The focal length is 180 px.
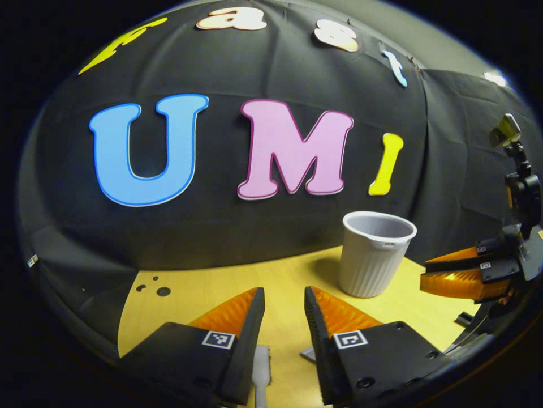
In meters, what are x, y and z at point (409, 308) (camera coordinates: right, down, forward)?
(0.418, 0.369, 0.345)

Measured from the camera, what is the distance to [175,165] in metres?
0.40

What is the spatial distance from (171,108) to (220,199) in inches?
12.16

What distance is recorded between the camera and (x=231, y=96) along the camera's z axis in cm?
37.2

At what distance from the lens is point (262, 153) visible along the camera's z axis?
465 mm

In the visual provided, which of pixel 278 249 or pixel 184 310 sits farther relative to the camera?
pixel 278 249

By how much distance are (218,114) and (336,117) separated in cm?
35.4

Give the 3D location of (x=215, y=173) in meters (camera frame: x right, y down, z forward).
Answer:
(-0.147, -0.091, 0.453)

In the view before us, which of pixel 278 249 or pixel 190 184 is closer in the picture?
pixel 190 184

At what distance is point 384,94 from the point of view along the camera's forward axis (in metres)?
0.50

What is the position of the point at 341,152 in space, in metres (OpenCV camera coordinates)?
(0.228, -0.196, 0.543)

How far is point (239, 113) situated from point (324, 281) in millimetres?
646

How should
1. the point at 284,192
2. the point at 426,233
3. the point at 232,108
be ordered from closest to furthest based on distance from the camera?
1. the point at 232,108
2. the point at 284,192
3. the point at 426,233

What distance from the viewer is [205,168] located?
0.44m

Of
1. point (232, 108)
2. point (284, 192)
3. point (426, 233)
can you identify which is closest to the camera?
point (232, 108)

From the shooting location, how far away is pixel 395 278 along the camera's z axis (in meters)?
0.52

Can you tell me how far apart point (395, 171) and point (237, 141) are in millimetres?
693

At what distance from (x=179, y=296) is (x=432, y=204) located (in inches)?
51.57

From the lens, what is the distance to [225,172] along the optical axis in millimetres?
461

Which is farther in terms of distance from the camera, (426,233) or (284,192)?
(426,233)

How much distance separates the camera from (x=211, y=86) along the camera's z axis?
0.34 meters

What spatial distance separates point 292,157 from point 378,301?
0.57 m

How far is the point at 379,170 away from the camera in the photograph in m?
0.64
